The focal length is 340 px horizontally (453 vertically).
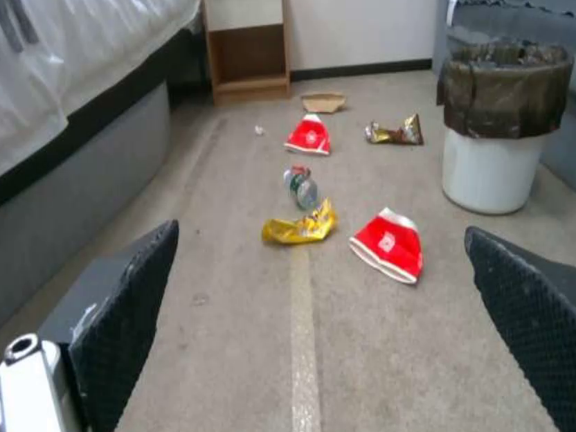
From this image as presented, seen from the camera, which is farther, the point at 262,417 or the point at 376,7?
the point at 376,7

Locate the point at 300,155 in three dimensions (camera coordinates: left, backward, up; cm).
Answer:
(-4.3, -116.4, 15.4)

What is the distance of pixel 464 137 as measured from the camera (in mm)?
787

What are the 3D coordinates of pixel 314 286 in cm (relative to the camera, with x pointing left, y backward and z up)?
(-5.2, -66.4, -10.5)

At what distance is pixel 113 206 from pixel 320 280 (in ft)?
2.016

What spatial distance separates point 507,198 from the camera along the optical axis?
30.94 inches

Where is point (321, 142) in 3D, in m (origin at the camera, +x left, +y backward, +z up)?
(-0.112, -1.153, 0.184)

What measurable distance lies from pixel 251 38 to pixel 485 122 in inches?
54.38

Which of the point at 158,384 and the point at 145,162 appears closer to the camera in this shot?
the point at 158,384

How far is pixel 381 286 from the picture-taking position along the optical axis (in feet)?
2.142

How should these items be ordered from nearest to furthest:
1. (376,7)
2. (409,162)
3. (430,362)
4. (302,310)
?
(430,362)
(302,310)
(409,162)
(376,7)

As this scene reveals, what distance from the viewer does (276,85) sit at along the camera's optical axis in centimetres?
171.0

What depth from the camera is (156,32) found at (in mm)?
1085

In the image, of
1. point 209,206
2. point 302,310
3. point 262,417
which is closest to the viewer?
point 262,417

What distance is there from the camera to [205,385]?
20.09 inches

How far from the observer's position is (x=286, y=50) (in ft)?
5.366

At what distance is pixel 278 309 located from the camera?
24.69 inches

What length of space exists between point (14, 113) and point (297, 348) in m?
0.551

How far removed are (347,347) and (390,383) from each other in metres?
0.080

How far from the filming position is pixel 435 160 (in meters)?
1.064

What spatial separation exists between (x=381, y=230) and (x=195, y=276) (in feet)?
1.308

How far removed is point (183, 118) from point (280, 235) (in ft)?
3.396

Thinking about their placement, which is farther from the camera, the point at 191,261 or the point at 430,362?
the point at 191,261
